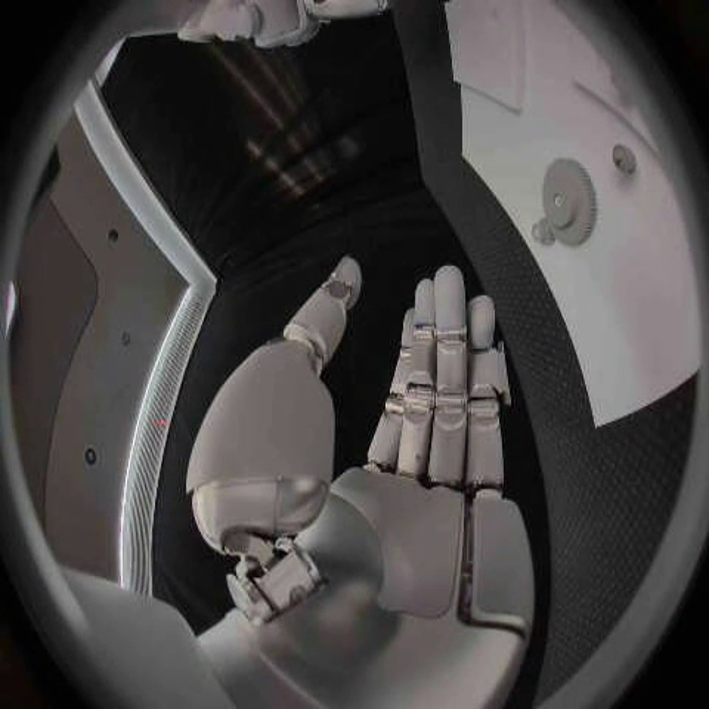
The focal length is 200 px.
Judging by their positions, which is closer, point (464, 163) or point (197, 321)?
point (464, 163)

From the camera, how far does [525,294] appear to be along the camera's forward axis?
0.217m

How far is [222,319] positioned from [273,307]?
1.981 ft

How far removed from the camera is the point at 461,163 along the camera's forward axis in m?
0.295

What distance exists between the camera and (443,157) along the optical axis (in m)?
0.378

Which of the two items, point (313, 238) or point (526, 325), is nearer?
point (526, 325)

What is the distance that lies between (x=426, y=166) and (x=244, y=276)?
1.382 m

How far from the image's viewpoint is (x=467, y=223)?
0.379 meters

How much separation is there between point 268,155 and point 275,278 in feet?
1.965

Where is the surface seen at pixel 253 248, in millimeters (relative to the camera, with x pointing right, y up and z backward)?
(-830, 680, -1393)

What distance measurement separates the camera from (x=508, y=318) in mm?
287

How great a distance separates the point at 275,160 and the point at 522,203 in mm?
1228

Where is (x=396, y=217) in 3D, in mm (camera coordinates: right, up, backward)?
(196, 561, -925)

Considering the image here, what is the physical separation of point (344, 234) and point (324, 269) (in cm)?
21.0

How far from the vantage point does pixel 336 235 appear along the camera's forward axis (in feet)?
3.475

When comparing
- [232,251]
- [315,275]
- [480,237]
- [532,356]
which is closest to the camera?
[532,356]

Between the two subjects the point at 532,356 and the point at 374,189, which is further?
the point at 374,189

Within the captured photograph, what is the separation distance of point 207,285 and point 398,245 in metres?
1.702

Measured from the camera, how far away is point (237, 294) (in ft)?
4.345

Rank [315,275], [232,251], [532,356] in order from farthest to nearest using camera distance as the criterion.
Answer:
[232,251] > [315,275] > [532,356]

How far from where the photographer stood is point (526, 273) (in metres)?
0.202

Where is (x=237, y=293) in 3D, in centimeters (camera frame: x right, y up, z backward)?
(-91.2, 37.9, -133.8)

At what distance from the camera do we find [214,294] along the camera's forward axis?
1.560 metres
